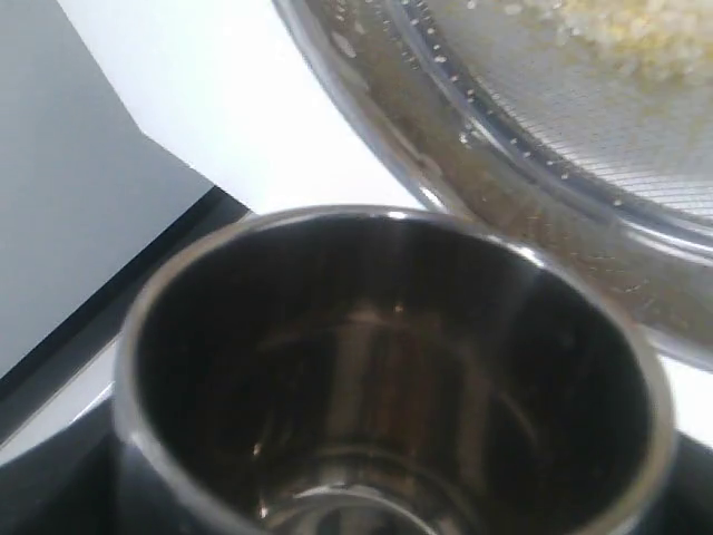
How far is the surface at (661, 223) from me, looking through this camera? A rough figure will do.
181 millimetres
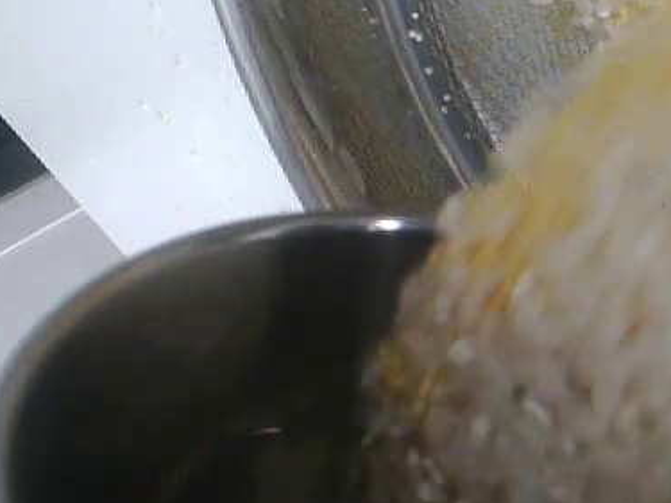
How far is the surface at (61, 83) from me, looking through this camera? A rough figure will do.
467 millimetres
